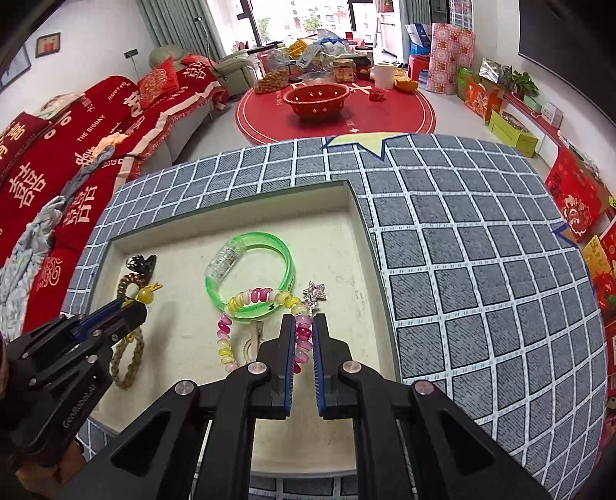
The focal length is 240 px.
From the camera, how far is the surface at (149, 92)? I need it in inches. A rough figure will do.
49 in
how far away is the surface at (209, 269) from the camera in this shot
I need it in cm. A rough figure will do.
19 cm
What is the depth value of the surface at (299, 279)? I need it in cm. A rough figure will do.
19 cm
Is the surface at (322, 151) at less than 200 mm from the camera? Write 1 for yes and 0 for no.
0
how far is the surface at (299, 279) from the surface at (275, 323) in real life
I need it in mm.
40 mm
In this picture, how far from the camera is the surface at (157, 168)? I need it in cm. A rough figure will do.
102 cm
